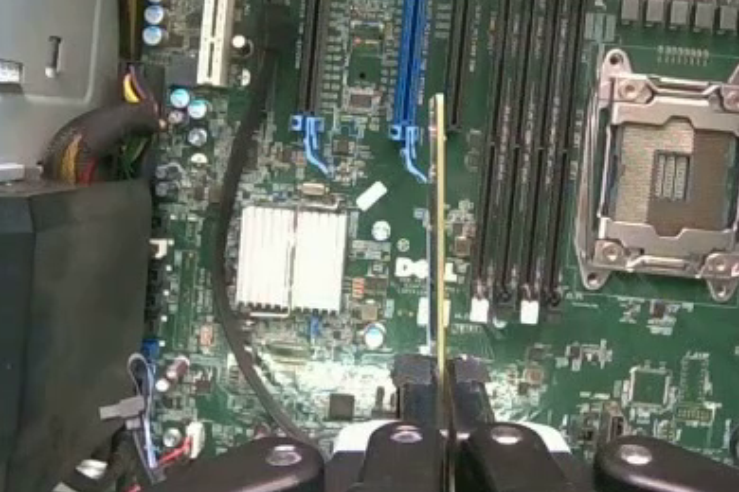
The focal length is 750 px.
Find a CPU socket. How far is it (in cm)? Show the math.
Pixel: (671, 156)
Endpoints: (661, 272), (680, 78)
Span in pixels = √((680 - 661)² + (272 - 78)²) = 195 px
Actual span ≈ 8.3 cm
Distance = focal length × actual span / span in pixels = 750 × 8.3 / 195 = 31.9 cm
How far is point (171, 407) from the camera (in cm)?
32.6
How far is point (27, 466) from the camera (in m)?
0.217
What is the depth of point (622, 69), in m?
0.318
